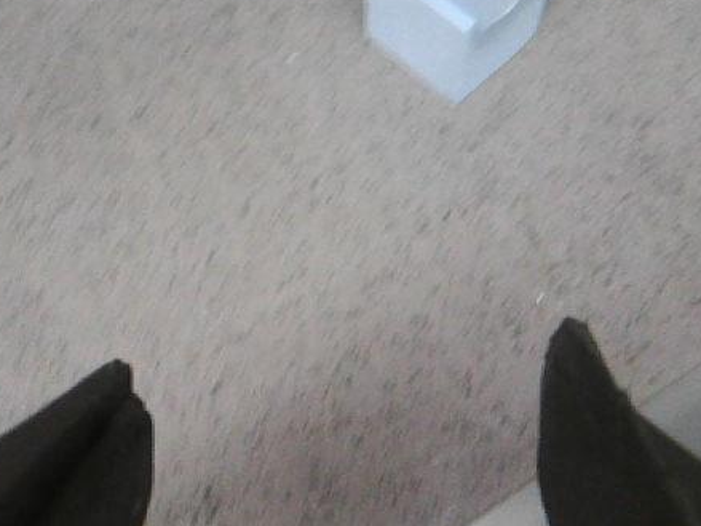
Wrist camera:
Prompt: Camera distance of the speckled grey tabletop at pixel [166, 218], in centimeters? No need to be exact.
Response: 35cm.

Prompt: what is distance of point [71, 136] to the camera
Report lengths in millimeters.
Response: 364mm.

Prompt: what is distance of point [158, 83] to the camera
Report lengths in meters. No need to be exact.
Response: 0.38m.

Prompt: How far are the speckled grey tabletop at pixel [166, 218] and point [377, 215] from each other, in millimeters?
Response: 94mm.

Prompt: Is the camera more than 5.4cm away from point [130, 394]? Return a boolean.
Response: True

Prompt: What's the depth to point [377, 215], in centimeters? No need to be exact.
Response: 35cm.

